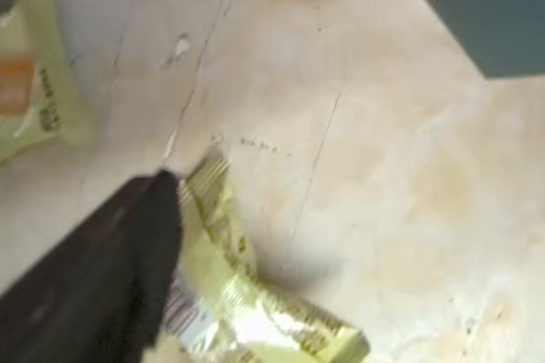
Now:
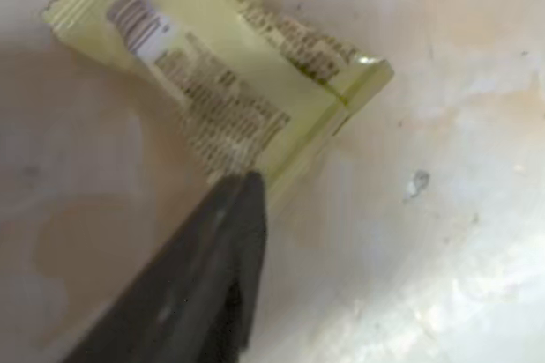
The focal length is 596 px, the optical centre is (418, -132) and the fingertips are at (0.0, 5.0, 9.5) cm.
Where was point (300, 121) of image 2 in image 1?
out of view
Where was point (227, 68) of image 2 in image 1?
[247, 349]
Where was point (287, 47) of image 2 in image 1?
[293, 327]
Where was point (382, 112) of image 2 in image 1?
out of view
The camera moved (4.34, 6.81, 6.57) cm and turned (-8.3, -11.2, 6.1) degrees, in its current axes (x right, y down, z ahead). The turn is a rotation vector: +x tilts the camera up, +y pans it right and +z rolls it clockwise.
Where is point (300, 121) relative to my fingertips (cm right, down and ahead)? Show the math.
Same point in image 1: out of view, so can't triangulate
Depth ≈ 14.3 cm
Right of the camera ≈ -2.9 cm
Down from the camera ≈ 5.7 cm
From the fingertips = (right, down, depth) - fingertips = (-2.9, 5.7, 14.3) - (0.0, 5.0, 9.5) = (-2.9, 0.7, 4.8) cm
Would closing now pinch that exact spot? no
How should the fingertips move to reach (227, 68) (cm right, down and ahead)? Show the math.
Same point in image 1: (247, 349)
Lens distortion: small
Without the rotation = (247, 349) rotated by (8.3, 11.2, -6.1) degrees = (419, 218)
Shift in x = 419 - 227 = 192 px
Pixels from centre = 419 - 418 = 1 px
Depth = (focal length · move right - pixels from centre · move ahead) / shift = (596 · 4.34 - 1 · 6.57) / 192 = (2586.64 - 6.57) / 192 = 2580.07 / 192 = 13.4 cm
Right of the camera ≈ -4.3 cm
Down from the camera ≈ 4.2 cm
From the fingertips = (right, down, depth) - fingertips = (-4.3, 4.2, 13.4) - (0.0, 5.0, 9.5) = (-4.3, -0.8, 3.9) cm
Would closing now pinch that exact spot? no
